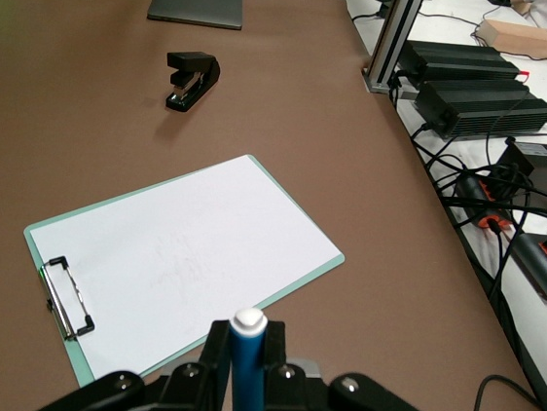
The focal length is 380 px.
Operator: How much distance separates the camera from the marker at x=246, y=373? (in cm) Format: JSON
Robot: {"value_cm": 15.5}
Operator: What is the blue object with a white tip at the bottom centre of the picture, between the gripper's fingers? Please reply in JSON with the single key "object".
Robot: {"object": "marker"}
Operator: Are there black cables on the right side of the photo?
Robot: Yes, there are.
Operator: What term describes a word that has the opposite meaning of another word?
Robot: An antonym
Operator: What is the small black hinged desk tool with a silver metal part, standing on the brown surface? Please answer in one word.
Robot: Stapler
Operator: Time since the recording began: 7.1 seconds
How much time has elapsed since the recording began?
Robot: 7.1 seconds
